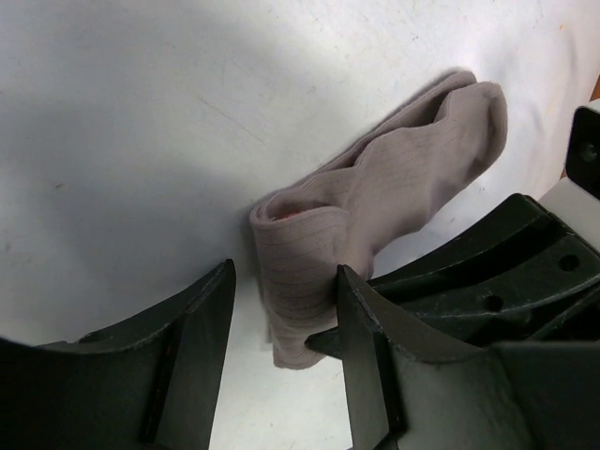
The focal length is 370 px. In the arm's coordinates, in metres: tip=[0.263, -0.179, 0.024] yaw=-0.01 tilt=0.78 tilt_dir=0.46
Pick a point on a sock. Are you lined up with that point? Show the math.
Sock: at (382, 189)
Where the gripper would land if it went straight down: (284, 270)
Gap right in the image: about 0.065 m
Gap up in the image: about 0.015 m
Image right, in the arm's axes = (cos(yaw), sin(yaw)) = (cos(-0.01), sin(-0.01)) = (1.000, -0.010)
Image up, in the arm's axes = (-sin(yaw), cos(yaw)) = (0.010, 1.000)
Move = gap right * image right + gap up * image up = 0.065 * (1.000, -0.010) + 0.015 * (0.010, 1.000) = (0.065, 0.014) m
New position = tip + move = (0.263, -0.179) + (0.065, 0.014) = (0.328, -0.165) m
Distance to move = sqrt(0.065^2 + 0.014^2) = 0.066 m
Lined up (within 0.02 m)? 0.066 >= 0.02, so no
